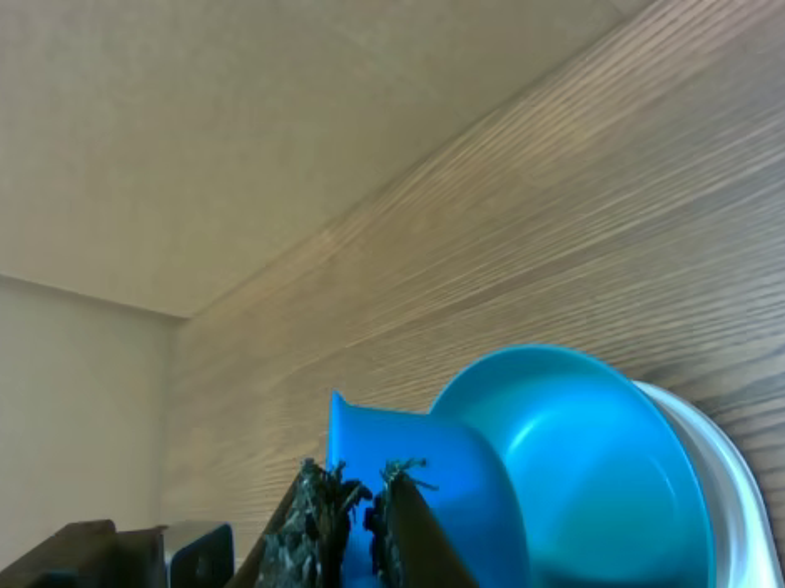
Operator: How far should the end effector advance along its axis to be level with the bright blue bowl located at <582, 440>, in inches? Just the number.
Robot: 6.9
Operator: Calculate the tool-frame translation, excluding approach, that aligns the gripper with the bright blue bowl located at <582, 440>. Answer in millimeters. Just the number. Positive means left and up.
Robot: (-121, -130)
